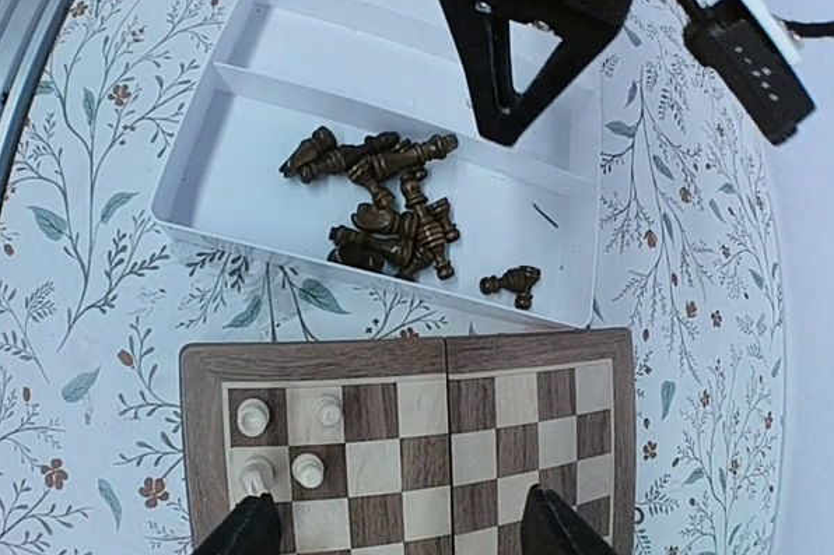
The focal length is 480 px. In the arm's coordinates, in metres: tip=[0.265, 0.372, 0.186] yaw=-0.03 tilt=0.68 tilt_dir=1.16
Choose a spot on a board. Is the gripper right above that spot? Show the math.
Board: pixel (454, 424)
Where the gripper would land: (314, 429)
Gap right in the image: about 0.077 m
Gap up in the image: about -0.001 m
Image right, in the arm's axes = (cos(yaw), sin(yaw)) = (cos(-0.03), sin(-0.03)) = (1.000, -0.030)
Image up, in the arm's axes = (-sin(yaw), cos(yaw)) = (0.030, 1.000)
Move = gap right * image right + gap up * image up = 0.077 * (1.000, -0.030) + (-0.001) * (0.030, 1.000) = (0.077, -0.003) m
New position = tip + move = (0.265, 0.372) + (0.077, -0.003) = (0.342, 0.369) m
Length of the move = sqrt(0.077^2 + (-0.003)^2) = 0.077 m
Lined up (within 0.02 m)? 0.077 >= 0.02, so no
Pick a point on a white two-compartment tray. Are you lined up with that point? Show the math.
White two-compartment tray: pixel (336, 39)
Where the gripper would land: (314, 429)
Gap right in the image: about 0.013 m
Gap up in the image: about 0.254 m
Image right, in the arm's axes = (cos(yaw), sin(yaw)) = (cos(-0.03), sin(-0.03)) = (1.000, -0.030)
Image up, in the arm's axes = (-sin(yaw), cos(yaw)) = (0.030, 1.000)
Move = gap right * image right + gap up * image up = 0.013 * (1.000, -0.030) + 0.254 * (0.030, 1.000) = (0.021, 0.254) m
New position = tip + move = (0.265, 0.372) + (0.021, 0.254) = (0.286, 0.626) m
Length of the move = sqrt(0.021^2 + 0.254^2) = 0.255 m
Lined up (within 0.02 m)? 0.255 >= 0.02, so no
